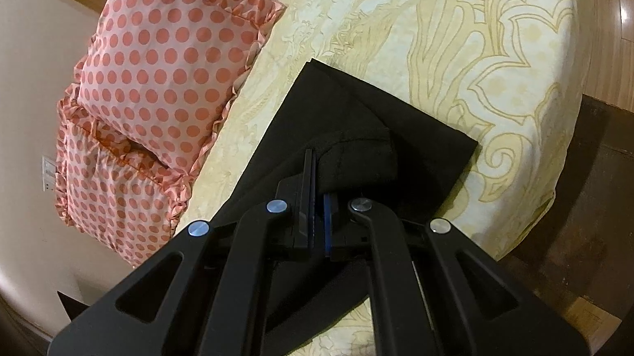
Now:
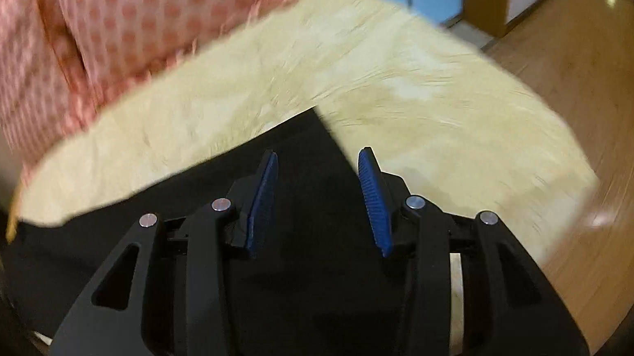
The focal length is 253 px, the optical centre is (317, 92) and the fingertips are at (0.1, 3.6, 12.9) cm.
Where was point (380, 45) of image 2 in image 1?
out of view
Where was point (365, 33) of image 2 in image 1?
out of view
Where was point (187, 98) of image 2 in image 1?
[243, 125]
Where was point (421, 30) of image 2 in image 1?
out of view
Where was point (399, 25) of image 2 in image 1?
out of view
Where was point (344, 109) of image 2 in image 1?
[337, 47]
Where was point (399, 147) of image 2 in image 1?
[382, 41]
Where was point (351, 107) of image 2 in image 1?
[341, 42]
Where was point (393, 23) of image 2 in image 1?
out of view
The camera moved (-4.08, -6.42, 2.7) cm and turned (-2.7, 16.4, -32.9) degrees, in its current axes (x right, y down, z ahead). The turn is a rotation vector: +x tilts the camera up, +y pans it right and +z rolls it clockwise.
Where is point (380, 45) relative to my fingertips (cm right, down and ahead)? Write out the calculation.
Same point in image 1: out of view, so can't triangulate
Estimated depth ≈ 23.2 cm
Right of the camera ≈ 5.9 cm
Down from the camera ≈ -4.4 cm
Offset = (right, down, depth) − fingertips = (5.9, -4.4, 23.2) − (0.1, 3.6, 12.9) = (5.8, -8.0, 10.3) cm
Is that point where the fingertips would close? no
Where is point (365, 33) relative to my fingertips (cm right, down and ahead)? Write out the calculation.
Same point in image 1: out of view, so can't triangulate
Estimated depth ≈ 25.2 cm
Right of the camera ≈ 4.9 cm
Down from the camera ≈ -6.1 cm
Offset = (right, down, depth) − fingertips = (4.9, -6.1, 25.2) − (0.1, 3.6, 12.9) = (4.8, -9.7, 12.3) cm
Is that point where the fingertips would close? no
